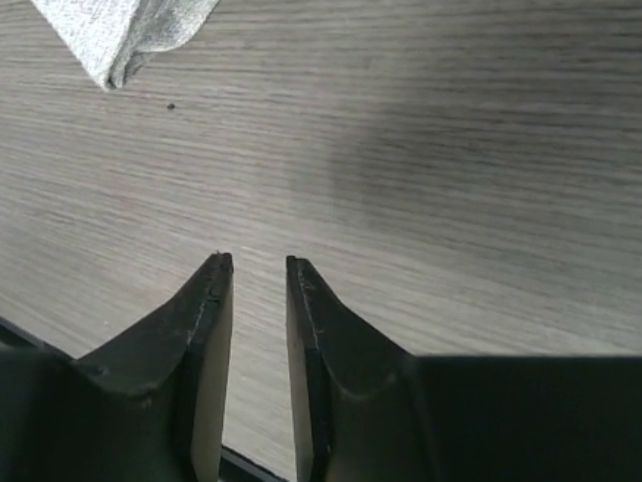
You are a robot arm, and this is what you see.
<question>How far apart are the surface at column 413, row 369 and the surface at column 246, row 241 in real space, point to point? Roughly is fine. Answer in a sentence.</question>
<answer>In the real scene, the surface at column 413, row 369 and the surface at column 246, row 241 are separated by 0.16 meters, point to point.</answer>
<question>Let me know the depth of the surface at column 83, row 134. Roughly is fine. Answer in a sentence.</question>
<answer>From the lens, the surface at column 83, row 134 is about 0.21 meters away.</answer>
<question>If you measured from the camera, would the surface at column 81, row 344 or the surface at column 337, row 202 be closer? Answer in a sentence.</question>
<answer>Between the surface at column 81, row 344 and the surface at column 337, row 202, the lens is nearest to the surface at column 337, row 202.</answer>
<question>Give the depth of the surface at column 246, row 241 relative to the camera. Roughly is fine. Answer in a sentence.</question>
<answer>Relative to the camera, the surface at column 246, row 241 sits at a depth of 0.19 meters.</answer>
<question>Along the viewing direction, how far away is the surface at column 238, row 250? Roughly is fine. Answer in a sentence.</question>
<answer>Seen from the camera, the surface at column 238, row 250 lies at a depth of 0.20 meters.</answer>
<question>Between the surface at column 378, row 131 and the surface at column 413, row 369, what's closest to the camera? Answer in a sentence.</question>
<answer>In this photo, of the surface at column 378, row 131 and the surface at column 413, row 369, the one closer to the camera is the surface at column 413, row 369.</answer>
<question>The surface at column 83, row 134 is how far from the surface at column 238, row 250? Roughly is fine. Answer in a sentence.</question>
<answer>Going straight from the surface at column 238, row 250 to the surface at column 83, row 134 covers 0.08 meters.</answer>
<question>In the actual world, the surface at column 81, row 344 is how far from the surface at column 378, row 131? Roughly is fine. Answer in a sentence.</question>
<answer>The surface at column 378, row 131 lies at a distance from the surface at column 81, row 344 of about 0.28 meters.</answer>
